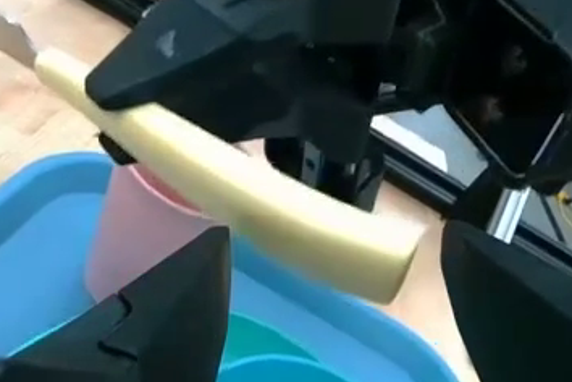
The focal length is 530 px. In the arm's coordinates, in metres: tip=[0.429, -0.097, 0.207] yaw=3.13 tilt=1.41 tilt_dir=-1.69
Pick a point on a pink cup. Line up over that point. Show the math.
Pink cup: pixel (138, 224)
Spot straight below the gripper: below the image
Gap right in the image ≈ -0.021 m
Gap up in the image ≈ 0.120 m
Image right, in the arm's axes = (cos(yaw), sin(yaw)) = (cos(3.13), sin(3.13)) = (-1.000, 0.012)
Image up, in the arm's axes = (-sin(yaw), cos(yaw)) = (-0.012, -1.000)
Move = gap right * image right + gap up * image up = -0.021 * (-1.000, 0.012) + 0.120 * (-0.012, -1.000) = (0.020, -0.120) m
Target = tip + move = (0.429, -0.097) + (0.020, -0.120) = (0.449, -0.217) m
Length of the move = sqrt(0.020^2 + (-0.120)^2) = 0.122 m
Lined up to begin with (within 0.02 m)? 0.122 >= 0.02, so no
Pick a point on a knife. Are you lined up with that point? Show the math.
Knife: pixel (246, 183)
Spot straight below the gripper: below the image
Gap right in the image ≈ -0.022 m
Gap up in the image ≈ 0.003 m
Image right, in the arm's axes = (cos(yaw), sin(yaw)) = (cos(3.13), sin(3.13)) = (-1.000, 0.012)
Image up, in the arm's axes = (-sin(yaw), cos(yaw)) = (-0.012, -1.000)
Move = gap right * image right + gap up * image up = -0.022 * (-1.000, 0.012) + 0.003 * (-0.012, -1.000) = (0.022, -0.003) m
Target = tip + move = (0.429, -0.097) + (0.022, -0.003) = (0.451, -0.100) m
Length of the move = sqrt(0.022^2 + (-0.003)^2) = 0.022 m
Lined up (within 0.02 m)? 0.022 >= 0.02, so no
